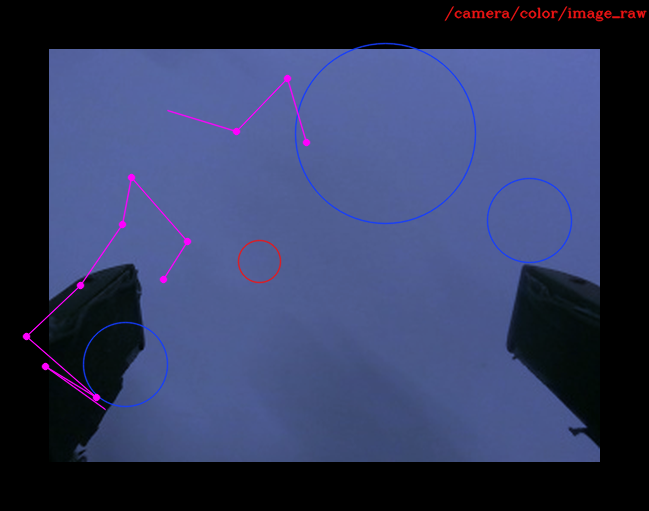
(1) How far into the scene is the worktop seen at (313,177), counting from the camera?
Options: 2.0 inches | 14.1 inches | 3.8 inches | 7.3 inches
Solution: 7.3 inches
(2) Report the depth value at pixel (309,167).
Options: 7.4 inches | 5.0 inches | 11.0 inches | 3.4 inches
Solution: 7.4 inches
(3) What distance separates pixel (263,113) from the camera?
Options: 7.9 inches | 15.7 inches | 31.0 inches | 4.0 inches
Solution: 7.9 inches
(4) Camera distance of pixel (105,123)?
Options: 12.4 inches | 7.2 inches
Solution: 7.2 inches
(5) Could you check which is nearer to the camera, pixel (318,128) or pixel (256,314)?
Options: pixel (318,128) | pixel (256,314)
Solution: pixel (256,314)
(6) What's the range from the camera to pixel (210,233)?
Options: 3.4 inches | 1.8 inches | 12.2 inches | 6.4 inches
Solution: 6.4 inches
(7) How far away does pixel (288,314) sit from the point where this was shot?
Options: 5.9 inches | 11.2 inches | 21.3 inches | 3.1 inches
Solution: 5.9 inches
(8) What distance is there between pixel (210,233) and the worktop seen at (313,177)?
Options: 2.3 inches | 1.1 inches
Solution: 2.3 inches
